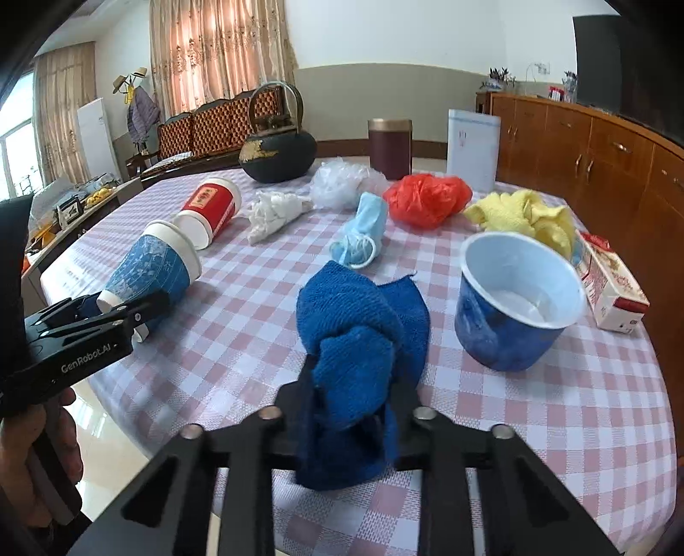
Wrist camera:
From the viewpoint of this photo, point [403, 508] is 3.3 inches away.
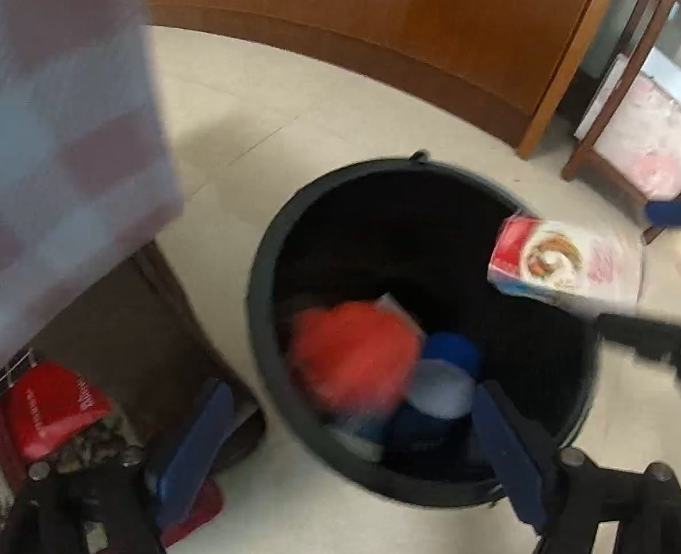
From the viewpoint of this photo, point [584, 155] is 24.2 inches away.
